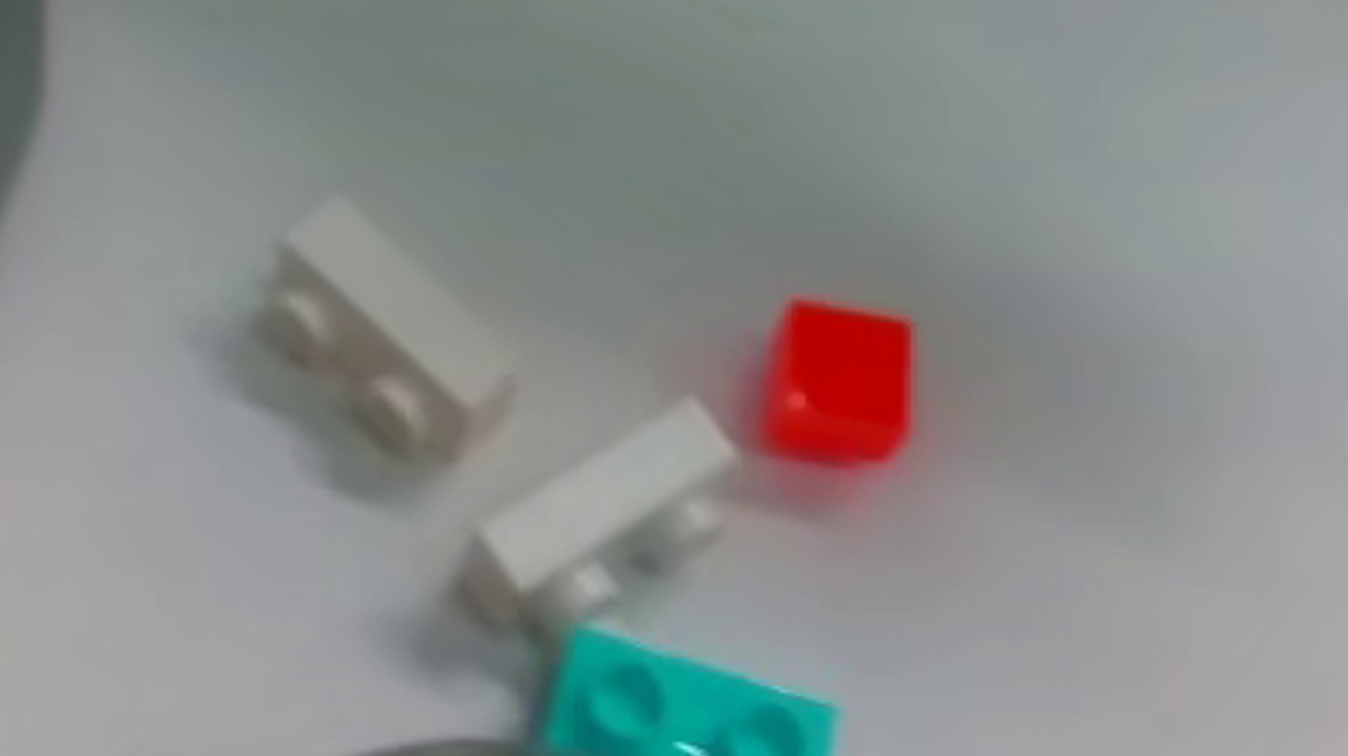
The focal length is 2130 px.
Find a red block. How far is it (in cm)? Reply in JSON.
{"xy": [838, 383], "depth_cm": 25.7}
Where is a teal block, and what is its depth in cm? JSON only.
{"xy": [737, 743], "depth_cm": 23.4}
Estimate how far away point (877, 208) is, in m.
0.284
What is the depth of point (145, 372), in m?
0.258
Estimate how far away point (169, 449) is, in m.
0.253
